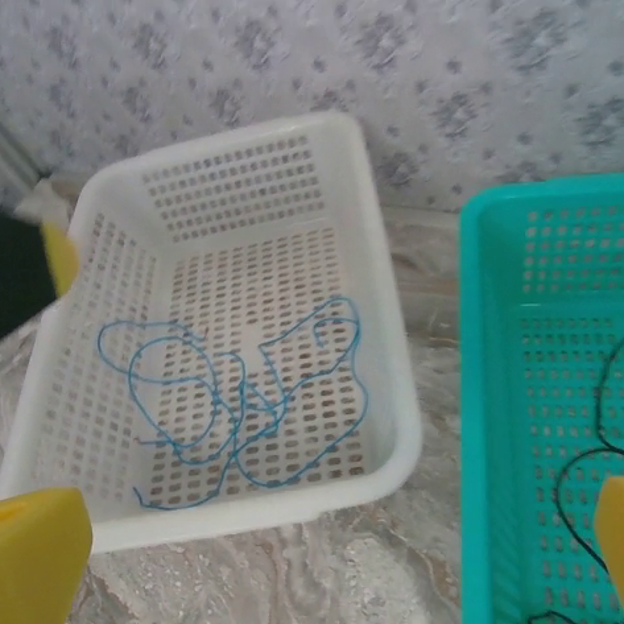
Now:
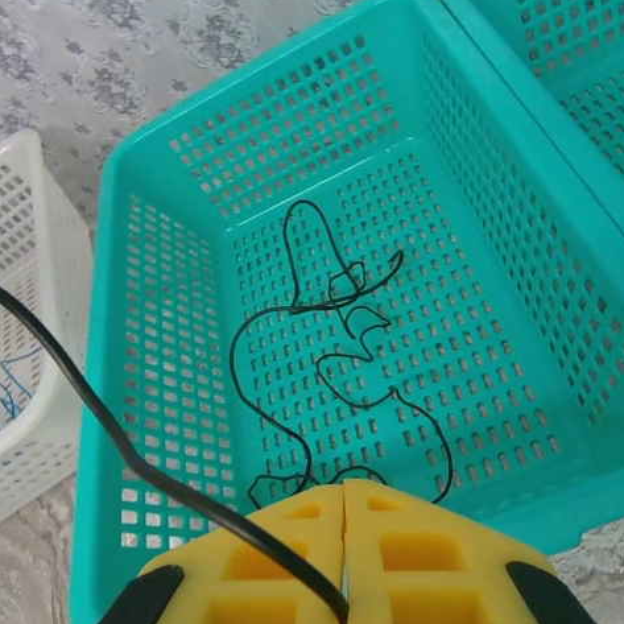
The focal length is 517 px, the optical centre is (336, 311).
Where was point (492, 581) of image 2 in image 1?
on the gripper
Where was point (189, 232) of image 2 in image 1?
[497, 300]
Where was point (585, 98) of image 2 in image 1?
out of view
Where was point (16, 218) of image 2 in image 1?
[282, 186]
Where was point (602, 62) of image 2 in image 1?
out of view
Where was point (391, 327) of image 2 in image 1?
out of view
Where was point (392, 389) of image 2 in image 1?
out of view
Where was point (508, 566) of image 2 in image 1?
on the gripper
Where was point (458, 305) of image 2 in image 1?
out of view
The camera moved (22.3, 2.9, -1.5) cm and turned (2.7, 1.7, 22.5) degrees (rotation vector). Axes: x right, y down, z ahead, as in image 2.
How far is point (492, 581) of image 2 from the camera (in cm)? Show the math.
Same point in image 1: it moves with the camera, so can't triangulate
Depth: about 5.9 cm
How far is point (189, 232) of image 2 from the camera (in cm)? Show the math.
Same point in image 1: (497, 300)
Lens distortion: small
Without the rotation = (497, 300) rotated by (-2.7, -1.7, -22.5) degrees = (469, 267)
Shift in x = 469 - 189 = 280 px
Pixels from centre = 469 - 336 = 133 px
Depth = (focal length * move right - pixels from centre * move ahead) / shift = (517 * 22.3 - 133 * (-1.5)) / 280 = (11529.1 - (-199.5)) / 280 = 11728.6 / 280 = 41.9 cm
